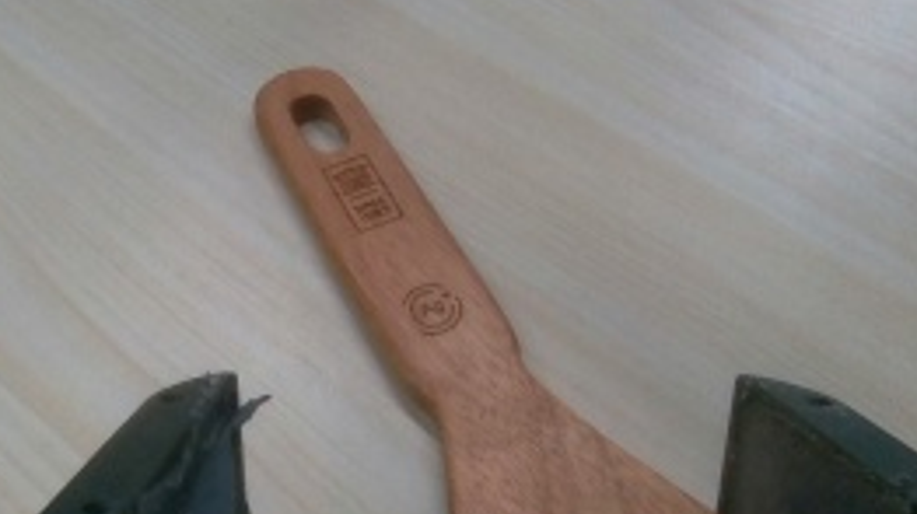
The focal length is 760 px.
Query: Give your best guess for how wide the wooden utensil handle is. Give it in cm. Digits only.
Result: 2.5
